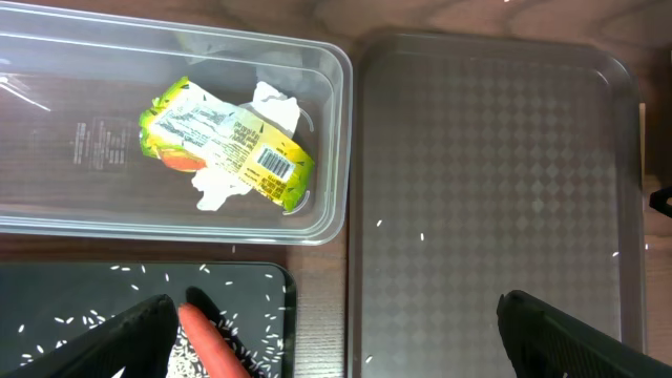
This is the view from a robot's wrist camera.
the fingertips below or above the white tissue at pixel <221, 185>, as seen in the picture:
below
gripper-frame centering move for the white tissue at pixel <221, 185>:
left 9.9 cm; down 5.2 cm
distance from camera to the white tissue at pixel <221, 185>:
28.9 cm
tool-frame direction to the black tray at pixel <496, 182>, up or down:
down
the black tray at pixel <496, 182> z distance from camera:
33.9 cm
